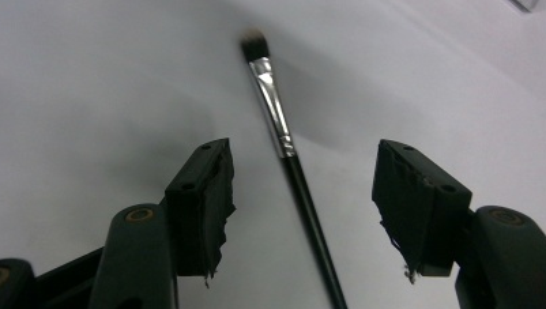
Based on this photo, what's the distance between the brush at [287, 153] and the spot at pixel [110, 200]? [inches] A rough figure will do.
They're about 3 inches apart.
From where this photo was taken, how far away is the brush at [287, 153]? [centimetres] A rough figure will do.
Close to 13 centimetres.
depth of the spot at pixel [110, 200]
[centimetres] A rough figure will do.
That's 12 centimetres.
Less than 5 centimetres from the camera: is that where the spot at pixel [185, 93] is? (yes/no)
no
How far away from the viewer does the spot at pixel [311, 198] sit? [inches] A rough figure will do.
Close to 5 inches.
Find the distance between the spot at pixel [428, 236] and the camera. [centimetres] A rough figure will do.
Its depth is about 7 centimetres.
